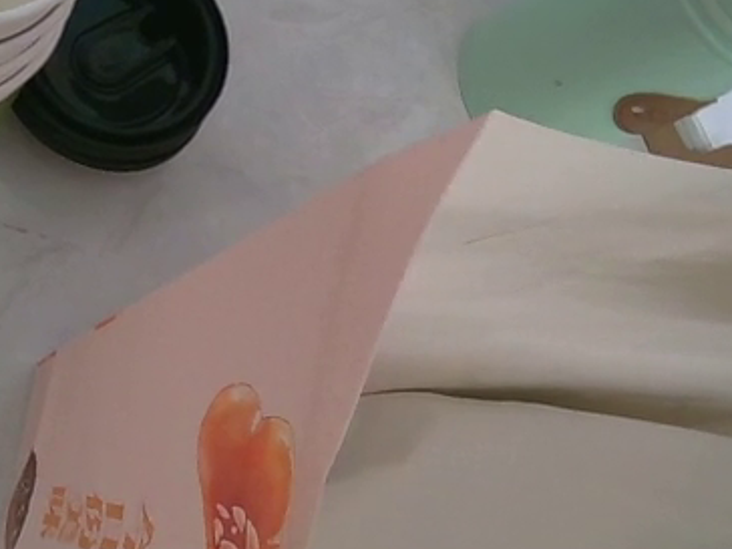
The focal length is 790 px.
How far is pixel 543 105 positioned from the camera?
43.9 centimetres

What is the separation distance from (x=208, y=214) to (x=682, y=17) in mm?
228

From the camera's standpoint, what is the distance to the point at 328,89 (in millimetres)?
423

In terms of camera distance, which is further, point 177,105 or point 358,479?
point 177,105

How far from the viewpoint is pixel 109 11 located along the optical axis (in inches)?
12.87

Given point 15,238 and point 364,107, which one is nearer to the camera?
point 15,238

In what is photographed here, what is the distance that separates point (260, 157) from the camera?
0.390 m

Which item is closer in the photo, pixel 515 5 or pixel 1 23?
pixel 1 23

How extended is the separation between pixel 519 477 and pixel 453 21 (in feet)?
1.012

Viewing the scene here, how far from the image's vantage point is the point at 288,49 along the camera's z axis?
0.415 metres

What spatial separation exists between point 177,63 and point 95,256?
9.0 cm

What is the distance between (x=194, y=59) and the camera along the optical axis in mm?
337

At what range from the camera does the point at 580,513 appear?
261mm

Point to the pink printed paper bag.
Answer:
[198,445]

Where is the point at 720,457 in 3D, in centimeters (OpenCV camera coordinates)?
(11.3, 5.9, 26.1)

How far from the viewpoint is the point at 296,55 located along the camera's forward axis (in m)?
0.417

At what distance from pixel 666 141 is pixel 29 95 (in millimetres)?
400

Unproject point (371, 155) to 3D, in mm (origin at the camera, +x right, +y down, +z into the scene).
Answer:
(2, -63, 427)
